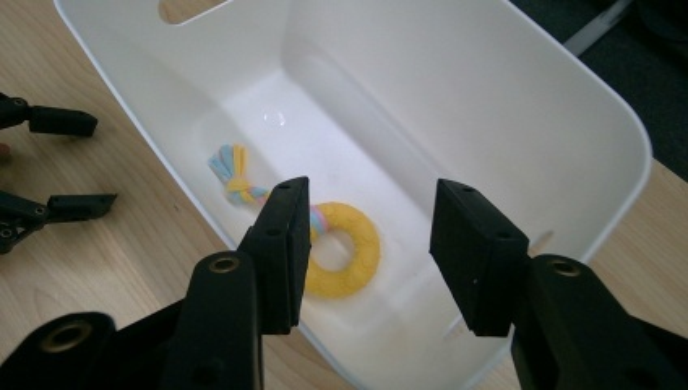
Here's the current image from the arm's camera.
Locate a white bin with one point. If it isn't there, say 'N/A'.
x=568, y=104

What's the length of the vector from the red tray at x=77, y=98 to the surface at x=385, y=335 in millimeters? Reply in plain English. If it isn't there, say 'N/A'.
N/A

